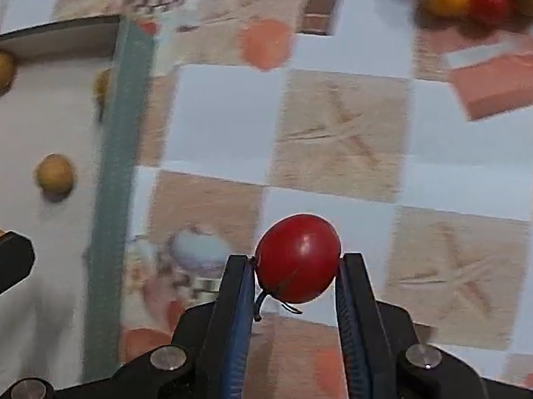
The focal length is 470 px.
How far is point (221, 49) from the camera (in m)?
0.260
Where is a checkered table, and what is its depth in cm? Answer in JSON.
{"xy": [530, 243], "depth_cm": 19.4}
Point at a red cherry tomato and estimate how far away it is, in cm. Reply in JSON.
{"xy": [298, 258], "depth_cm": 11.0}
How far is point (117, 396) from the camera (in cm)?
6.3
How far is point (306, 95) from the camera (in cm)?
24.0
